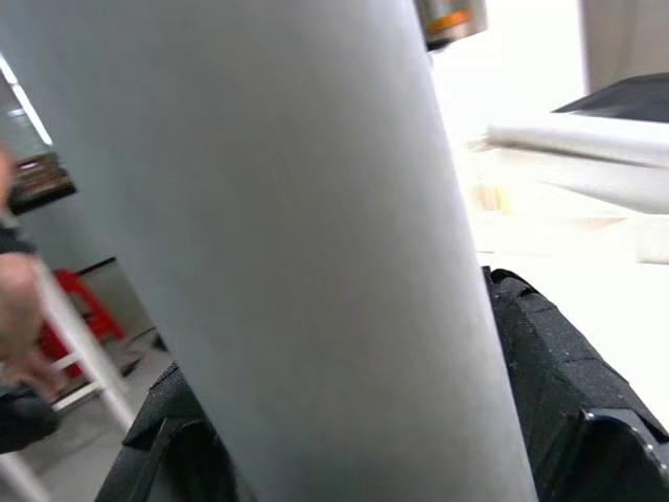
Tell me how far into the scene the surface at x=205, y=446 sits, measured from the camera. I'd estimate 6.6 centimetres.
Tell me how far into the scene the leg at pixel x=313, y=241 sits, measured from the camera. I'd estimate 5.2 centimetres.
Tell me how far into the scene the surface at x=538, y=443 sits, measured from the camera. I'd estimate 6.1 centimetres.
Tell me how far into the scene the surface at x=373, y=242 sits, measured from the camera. I'd estimate 5.3 centimetres.
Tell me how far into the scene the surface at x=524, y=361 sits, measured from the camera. I'd estimate 6.7 centimetres.
